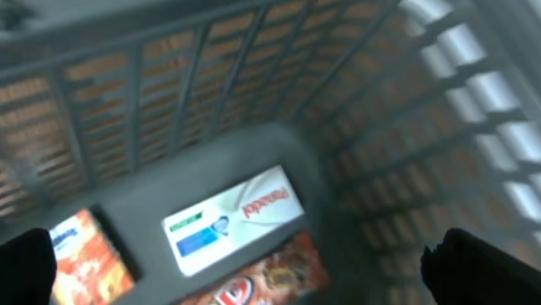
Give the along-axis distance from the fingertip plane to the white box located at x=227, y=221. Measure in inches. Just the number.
8.2

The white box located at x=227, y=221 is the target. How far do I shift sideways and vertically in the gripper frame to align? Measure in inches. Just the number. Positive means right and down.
[-0.5, 6.9]

